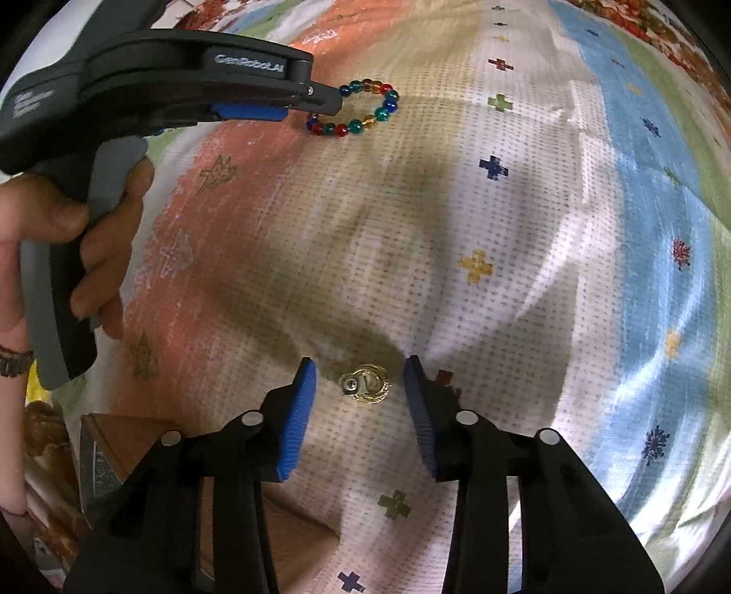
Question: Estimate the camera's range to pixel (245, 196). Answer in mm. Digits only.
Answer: 163

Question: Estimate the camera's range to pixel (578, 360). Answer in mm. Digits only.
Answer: 96

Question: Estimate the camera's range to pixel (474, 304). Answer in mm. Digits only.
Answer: 116

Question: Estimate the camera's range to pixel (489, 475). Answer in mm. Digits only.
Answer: 54

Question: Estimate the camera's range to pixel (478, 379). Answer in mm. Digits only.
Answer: 108

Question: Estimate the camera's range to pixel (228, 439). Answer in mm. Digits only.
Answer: 67

